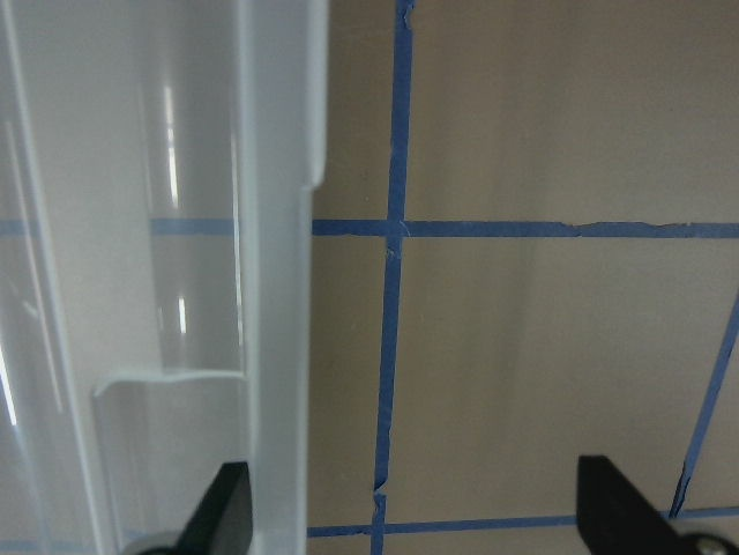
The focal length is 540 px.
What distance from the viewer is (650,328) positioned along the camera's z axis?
1.200ft

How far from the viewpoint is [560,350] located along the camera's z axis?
14.41 inches

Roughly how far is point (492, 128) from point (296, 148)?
0.112 meters

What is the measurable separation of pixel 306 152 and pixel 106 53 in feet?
0.367

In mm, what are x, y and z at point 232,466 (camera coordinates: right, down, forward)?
(-37, 50, 141)

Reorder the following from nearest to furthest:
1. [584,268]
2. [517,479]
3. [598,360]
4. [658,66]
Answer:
[658,66] → [584,268] → [598,360] → [517,479]

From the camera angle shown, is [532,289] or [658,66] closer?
[658,66]

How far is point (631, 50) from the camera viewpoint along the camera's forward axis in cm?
29.5

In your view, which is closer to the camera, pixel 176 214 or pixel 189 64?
pixel 189 64

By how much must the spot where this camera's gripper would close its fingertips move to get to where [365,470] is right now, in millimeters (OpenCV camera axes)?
(-16, 82, 231)

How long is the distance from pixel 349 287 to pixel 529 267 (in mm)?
115

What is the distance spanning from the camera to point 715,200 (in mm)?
334

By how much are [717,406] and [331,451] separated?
0.941 ft

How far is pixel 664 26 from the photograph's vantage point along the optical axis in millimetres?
292

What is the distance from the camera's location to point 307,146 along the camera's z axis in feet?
0.986

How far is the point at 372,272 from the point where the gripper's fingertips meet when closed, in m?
0.183

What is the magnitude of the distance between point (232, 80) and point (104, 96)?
0.222 feet

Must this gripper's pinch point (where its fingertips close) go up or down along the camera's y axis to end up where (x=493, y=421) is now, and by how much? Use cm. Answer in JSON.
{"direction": "down", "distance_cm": 4.5}

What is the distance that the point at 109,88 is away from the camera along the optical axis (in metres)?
0.281

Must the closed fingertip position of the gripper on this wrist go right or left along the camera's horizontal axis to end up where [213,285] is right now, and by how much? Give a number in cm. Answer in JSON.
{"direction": "left", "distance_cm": 10.8}

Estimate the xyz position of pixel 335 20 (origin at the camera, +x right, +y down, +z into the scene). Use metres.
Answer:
(-0.019, -0.133, 0.277)

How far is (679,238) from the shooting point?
34.2 centimetres

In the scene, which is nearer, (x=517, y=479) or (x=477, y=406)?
(x=477, y=406)

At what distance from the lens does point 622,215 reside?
0.333 meters

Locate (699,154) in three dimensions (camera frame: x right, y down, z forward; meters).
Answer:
(0.197, -0.074, 0.322)

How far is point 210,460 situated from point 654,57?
377mm

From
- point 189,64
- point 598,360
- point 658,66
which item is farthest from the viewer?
point 598,360
